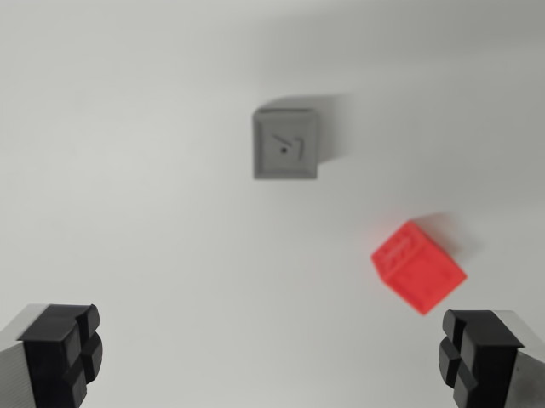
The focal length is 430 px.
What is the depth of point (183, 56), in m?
0.387
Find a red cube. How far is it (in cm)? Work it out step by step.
Pixel: (411, 263)
Edge pixels: (395, 290), (438, 247)
Size in pixels = sqrt((438 - 395)^2 + (290 - 247)^2) = 61 px
Physical size ≈ 5.5 cm
Depth = focal length * physical size / size in pixels = 430 * 5.5 / 61 = 38.8 cm
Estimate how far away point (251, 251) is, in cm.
44.0
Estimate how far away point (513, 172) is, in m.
0.410
